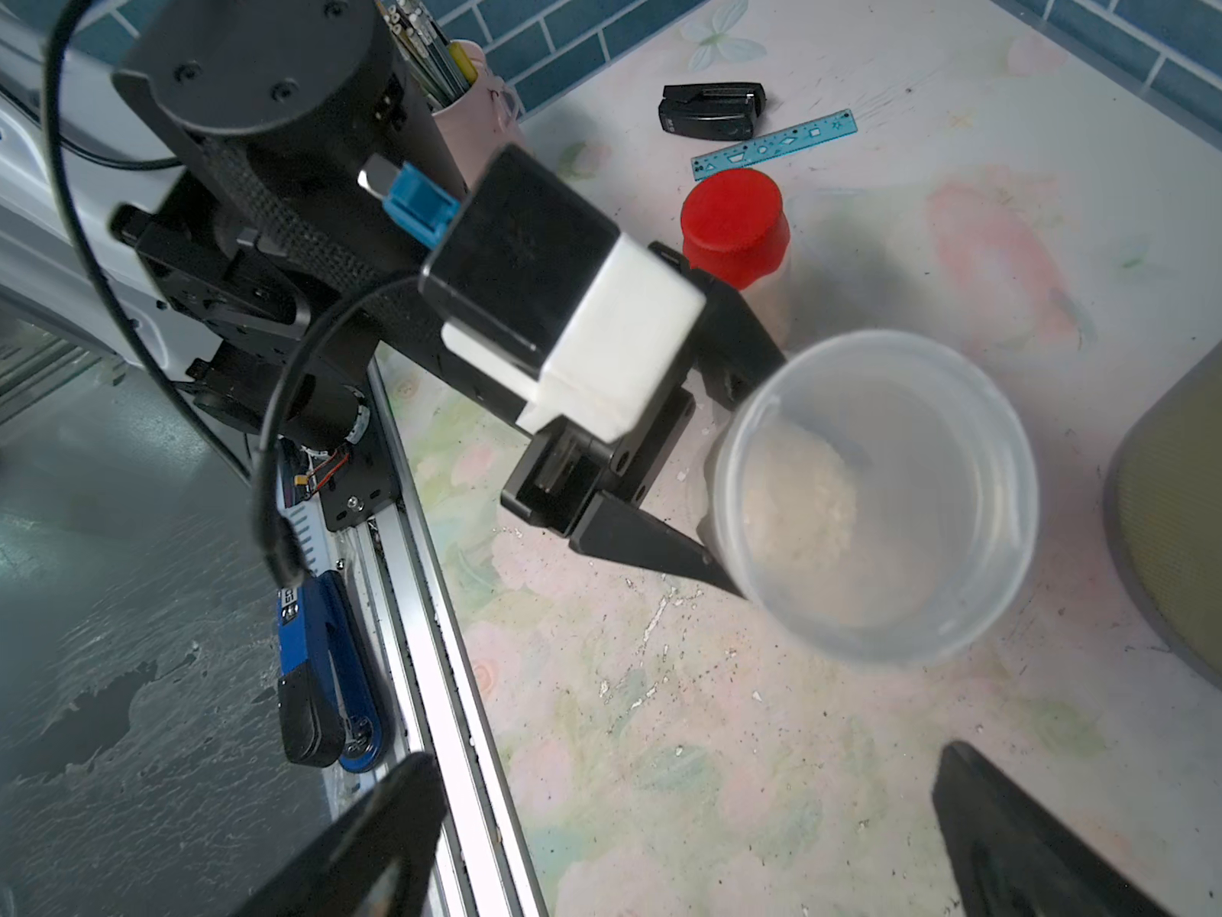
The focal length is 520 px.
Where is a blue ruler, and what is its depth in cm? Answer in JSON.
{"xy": [807, 135], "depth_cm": 51.1}
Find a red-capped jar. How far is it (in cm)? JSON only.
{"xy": [736, 227], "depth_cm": 32.3}
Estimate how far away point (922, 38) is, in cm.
52.5
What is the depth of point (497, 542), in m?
0.430
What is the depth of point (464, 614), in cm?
41.5
